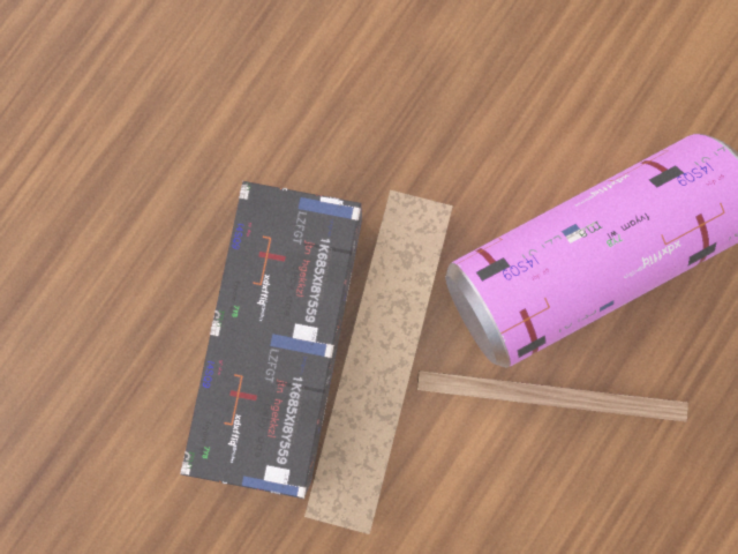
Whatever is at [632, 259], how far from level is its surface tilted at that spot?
Approximately 20 degrees
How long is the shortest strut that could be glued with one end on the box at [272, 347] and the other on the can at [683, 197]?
Approximately 4.3 centimeters
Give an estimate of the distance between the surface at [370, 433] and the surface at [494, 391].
Approximately 6.2 centimeters
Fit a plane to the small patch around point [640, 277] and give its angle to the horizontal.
Approximately 44 degrees
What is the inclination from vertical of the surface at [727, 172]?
Approximately 81 degrees
